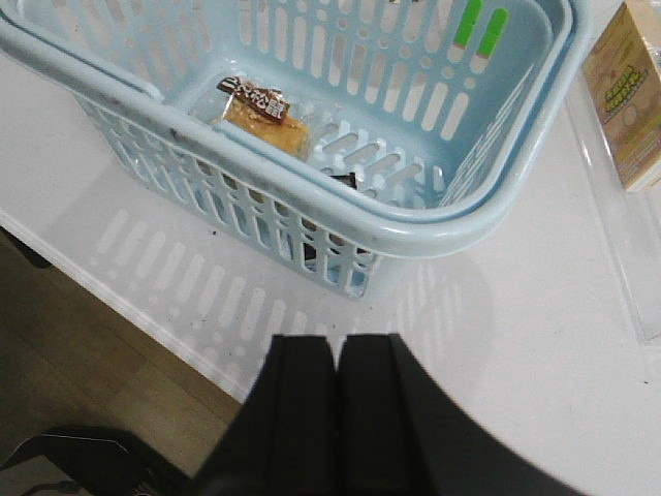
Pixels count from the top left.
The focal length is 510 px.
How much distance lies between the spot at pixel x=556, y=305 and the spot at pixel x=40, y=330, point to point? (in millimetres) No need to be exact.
~1164mm
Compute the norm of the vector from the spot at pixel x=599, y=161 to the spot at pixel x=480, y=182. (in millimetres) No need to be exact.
~306mm
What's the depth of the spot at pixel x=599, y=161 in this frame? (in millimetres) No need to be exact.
~485mm
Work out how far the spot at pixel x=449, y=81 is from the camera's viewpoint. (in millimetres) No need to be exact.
~401mm
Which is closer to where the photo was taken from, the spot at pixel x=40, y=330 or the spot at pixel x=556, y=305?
The spot at pixel x=556, y=305
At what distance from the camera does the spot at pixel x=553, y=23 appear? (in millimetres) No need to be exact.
~311mm
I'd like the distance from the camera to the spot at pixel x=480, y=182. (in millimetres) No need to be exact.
~244mm
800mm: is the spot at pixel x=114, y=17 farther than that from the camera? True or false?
False
